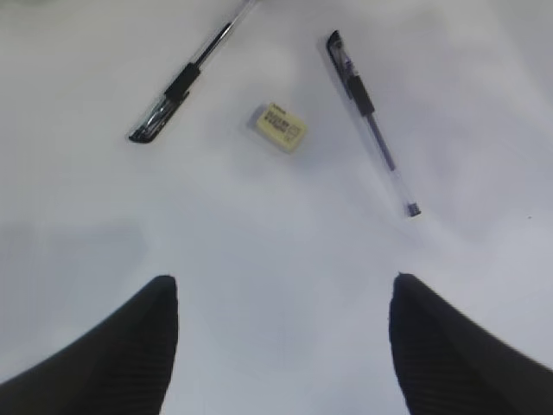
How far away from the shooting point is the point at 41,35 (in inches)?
11.37

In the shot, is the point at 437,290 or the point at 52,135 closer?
the point at 52,135

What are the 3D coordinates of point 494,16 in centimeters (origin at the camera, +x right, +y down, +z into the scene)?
(18.0, -14.6, 35.5)

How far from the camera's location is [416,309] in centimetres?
10.0

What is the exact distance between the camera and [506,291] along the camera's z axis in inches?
12.38

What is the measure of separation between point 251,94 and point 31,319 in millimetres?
202

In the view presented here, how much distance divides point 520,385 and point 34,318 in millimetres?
270

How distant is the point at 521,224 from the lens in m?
0.33

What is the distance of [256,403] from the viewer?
272mm

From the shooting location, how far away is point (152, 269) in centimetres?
27.6

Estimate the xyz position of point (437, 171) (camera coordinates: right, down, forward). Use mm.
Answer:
(121, -17, 322)

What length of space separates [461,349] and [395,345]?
0.117ft

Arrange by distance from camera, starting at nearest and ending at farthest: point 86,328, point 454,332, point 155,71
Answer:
point 454,332
point 86,328
point 155,71

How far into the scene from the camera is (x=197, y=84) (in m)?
0.30

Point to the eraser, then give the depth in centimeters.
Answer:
(279, 127), 29.5 centimeters

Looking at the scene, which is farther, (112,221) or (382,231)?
(382,231)

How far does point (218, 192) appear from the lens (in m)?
0.29

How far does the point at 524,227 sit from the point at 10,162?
1.193 feet
